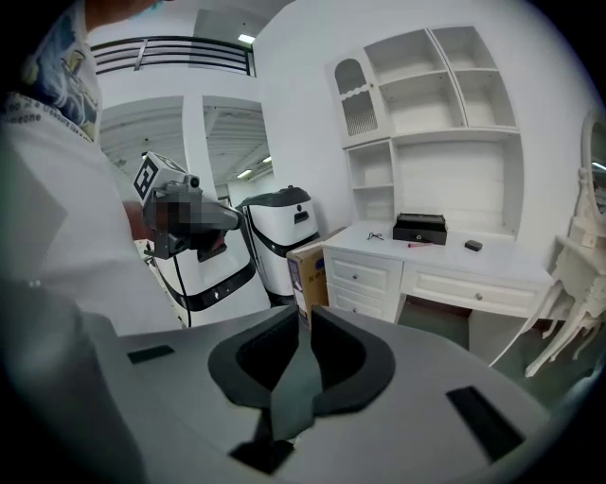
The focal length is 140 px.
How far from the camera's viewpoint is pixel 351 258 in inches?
24.56

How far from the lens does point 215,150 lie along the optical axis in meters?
3.01

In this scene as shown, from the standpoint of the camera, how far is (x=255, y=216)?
1063 millimetres

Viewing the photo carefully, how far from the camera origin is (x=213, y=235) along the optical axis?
8.40 inches

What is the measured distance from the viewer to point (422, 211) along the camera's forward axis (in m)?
0.79

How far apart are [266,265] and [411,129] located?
4.667 feet

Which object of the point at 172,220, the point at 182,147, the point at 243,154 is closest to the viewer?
the point at 172,220

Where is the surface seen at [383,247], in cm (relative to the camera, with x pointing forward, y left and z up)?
(56.9, -34.9, -3.9)

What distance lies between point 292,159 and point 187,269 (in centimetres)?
142.4

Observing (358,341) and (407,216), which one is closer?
(358,341)

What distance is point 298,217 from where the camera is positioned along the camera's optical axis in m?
1.09

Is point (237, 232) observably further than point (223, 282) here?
Yes

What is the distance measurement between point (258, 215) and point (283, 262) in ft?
1.33

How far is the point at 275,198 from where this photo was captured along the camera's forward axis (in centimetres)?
100.9

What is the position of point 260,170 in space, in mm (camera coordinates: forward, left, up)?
(5008, 1576, 2555)

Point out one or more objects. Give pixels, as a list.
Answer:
- box (419, 227)

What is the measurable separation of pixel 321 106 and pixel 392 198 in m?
1.00

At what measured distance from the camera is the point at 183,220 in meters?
0.17
